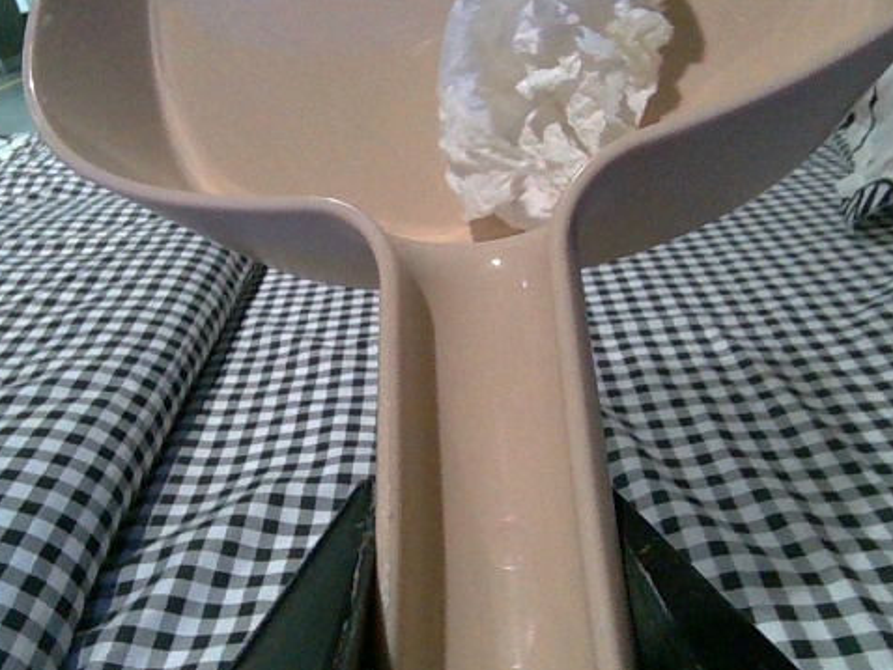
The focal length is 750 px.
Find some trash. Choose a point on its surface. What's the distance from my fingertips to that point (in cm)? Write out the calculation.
Where the fingertips would meet: pixel (485, 507), depth ≈ 10.2 cm
Trash: pixel (542, 79), depth ≈ 16.3 cm
Forward = object depth - fingertip depth = 16.3 - 10.2 = 6.1 cm
Right of the fingertips ≈ 1.8 cm
Down from the fingertips ≈ -8.1 cm
Total distance = √(forward² + right² + down²) = √(6.1² + 1.8² + (-8.1)²) = 10.3 cm
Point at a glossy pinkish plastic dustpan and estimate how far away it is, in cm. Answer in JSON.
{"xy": [292, 79], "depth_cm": 21.3}
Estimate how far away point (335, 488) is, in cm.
50.8
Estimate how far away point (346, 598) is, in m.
0.073
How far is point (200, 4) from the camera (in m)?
0.232
